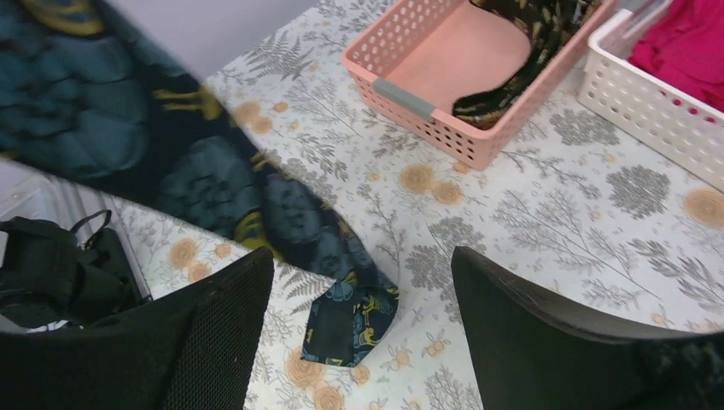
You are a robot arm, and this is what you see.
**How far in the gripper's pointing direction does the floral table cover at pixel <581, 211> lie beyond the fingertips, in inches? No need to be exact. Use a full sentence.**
The approach-axis offset between the TCP and the floral table cover at pixel <581, 211> is 6 inches.

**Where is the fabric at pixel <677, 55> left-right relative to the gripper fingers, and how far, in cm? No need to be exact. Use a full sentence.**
The side offset from the fingertips to the fabric at pixel <677, 55> works out to 32 centimetres to the right.

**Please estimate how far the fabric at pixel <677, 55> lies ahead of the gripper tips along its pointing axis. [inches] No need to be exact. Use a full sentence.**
Along the tool axis, the fabric at pixel <677, 55> sits beyond the tool tip by 11 inches.

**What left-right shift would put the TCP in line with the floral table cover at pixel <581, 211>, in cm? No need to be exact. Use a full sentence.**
For the fingers to line up with the floral table cover at pixel <581, 211>, the hand should shift 23 centimetres to the right.

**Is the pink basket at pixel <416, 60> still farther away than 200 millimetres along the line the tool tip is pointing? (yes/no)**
Yes

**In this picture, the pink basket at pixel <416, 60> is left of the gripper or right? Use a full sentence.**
Measured against the claw, the pink basket at pixel <416, 60> lies right.

